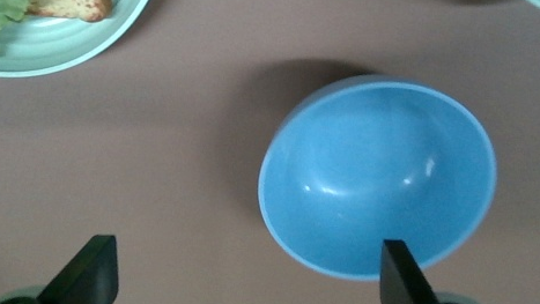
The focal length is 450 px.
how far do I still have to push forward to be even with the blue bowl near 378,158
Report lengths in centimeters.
14.3 cm
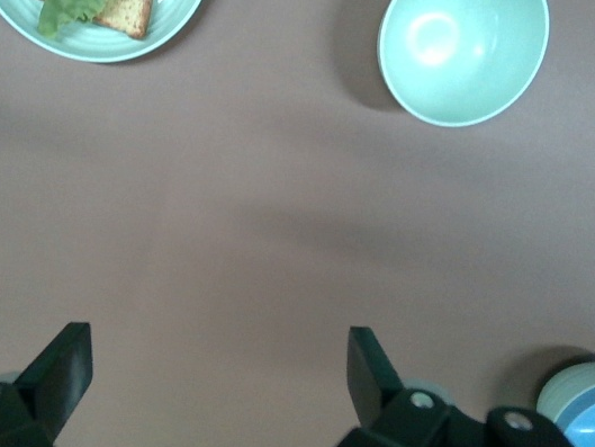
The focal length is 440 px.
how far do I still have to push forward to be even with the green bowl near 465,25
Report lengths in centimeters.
23.7 cm
